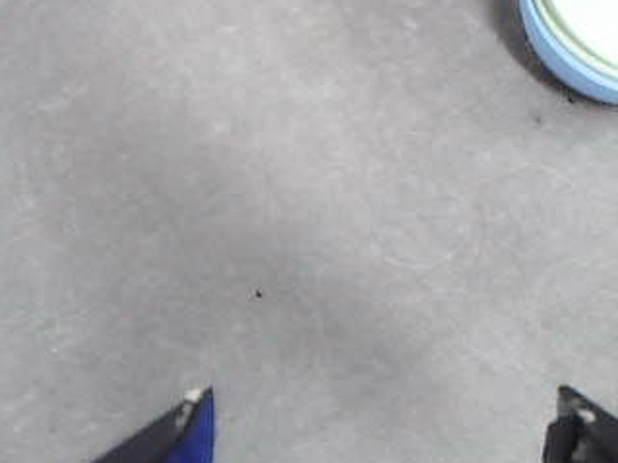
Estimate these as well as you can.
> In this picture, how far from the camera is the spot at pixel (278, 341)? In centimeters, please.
~45.4 cm.
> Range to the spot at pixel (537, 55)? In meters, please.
~0.527 m.
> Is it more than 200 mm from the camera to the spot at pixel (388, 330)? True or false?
True.
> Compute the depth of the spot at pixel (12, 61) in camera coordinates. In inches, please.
~21.2 in.
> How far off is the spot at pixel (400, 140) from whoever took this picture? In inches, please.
~19.9 in.
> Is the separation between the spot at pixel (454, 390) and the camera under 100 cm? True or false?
True.
